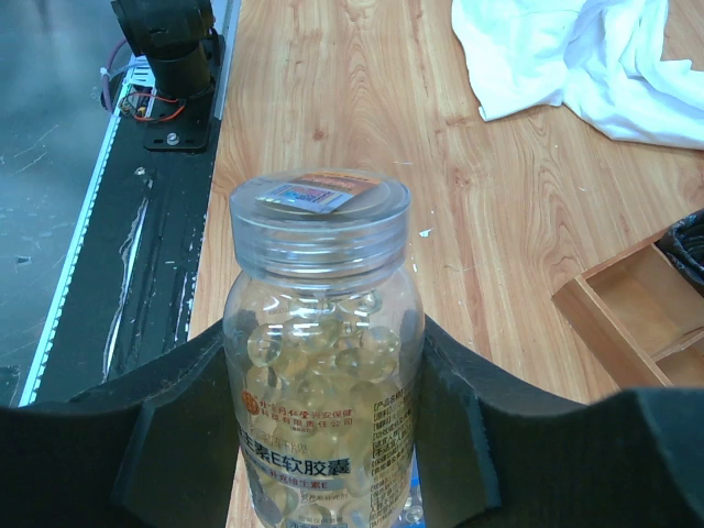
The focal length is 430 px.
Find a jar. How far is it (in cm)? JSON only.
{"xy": [323, 319], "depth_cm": 8.4}
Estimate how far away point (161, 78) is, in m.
0.477
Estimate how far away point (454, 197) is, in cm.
46.3
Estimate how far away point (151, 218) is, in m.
0.436
